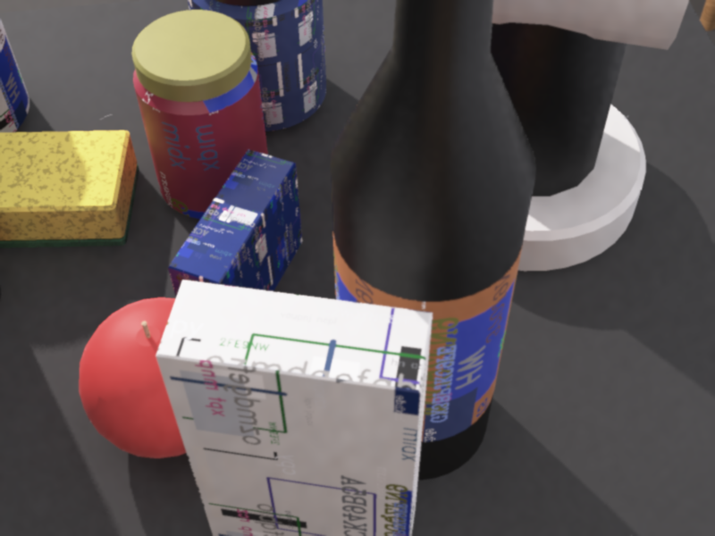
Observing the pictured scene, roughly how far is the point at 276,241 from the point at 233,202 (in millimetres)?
39

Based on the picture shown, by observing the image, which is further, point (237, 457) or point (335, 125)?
point (335, 125)

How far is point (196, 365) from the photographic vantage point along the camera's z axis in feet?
1.08

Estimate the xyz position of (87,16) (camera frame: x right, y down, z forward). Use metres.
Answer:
(-0.200, -0.186, 0.711)

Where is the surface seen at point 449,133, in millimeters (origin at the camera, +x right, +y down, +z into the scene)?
(30, -44, 314)

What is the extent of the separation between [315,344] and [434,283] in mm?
52

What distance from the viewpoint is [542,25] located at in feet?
1.50

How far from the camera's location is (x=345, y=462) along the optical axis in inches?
14.51

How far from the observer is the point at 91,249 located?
1.880 feet

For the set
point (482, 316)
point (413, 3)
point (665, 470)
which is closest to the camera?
point (413, 3)

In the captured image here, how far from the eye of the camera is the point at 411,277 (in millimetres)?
351

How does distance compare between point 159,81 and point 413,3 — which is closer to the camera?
point 413,3

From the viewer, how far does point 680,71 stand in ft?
2.19

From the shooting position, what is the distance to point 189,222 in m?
0.58

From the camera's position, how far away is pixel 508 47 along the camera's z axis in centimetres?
47.6

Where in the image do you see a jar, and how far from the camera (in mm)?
(197, 104), 512 mm

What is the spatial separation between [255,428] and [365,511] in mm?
72

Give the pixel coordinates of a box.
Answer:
(245, 229)

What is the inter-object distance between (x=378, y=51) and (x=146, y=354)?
0.33 m
